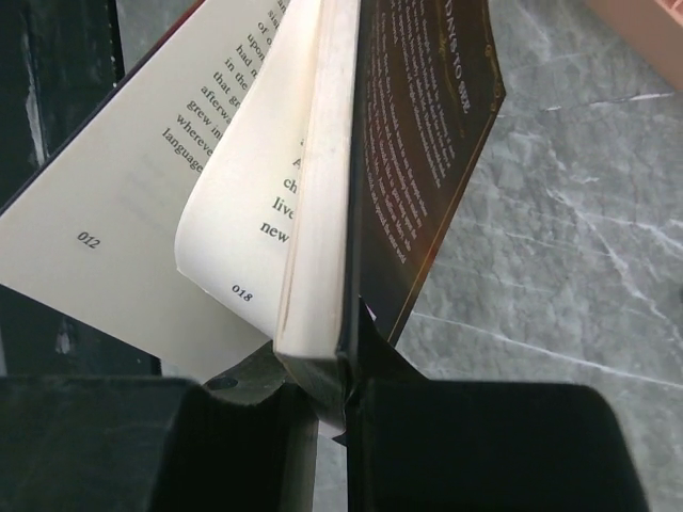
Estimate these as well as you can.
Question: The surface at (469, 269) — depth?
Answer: 12.1 inches.

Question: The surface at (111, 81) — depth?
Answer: 12.3 inches.

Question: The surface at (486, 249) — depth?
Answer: 12.0 inches.

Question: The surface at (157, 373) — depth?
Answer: 12.7 inches.

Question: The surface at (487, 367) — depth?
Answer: 12.1 inches.

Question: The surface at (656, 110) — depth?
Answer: 11.6 inches.

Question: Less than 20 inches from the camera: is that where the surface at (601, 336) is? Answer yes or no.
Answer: Yes.

